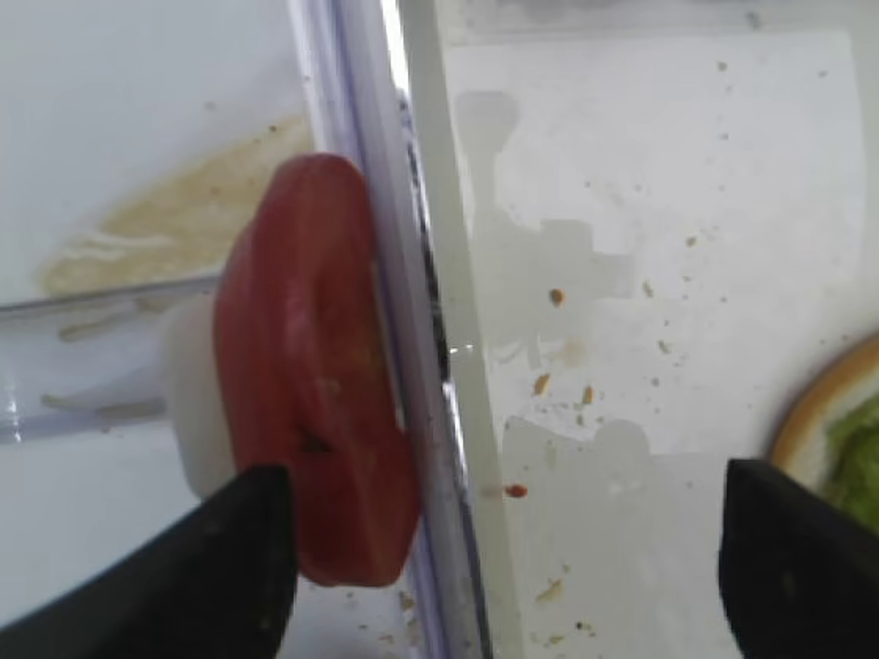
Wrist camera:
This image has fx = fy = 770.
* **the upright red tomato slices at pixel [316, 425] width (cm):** 3.4
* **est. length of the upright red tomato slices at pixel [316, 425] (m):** 0.081
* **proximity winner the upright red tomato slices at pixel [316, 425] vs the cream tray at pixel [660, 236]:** upright red tomato slices
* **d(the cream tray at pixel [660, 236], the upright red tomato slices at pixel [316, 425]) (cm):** 10.2
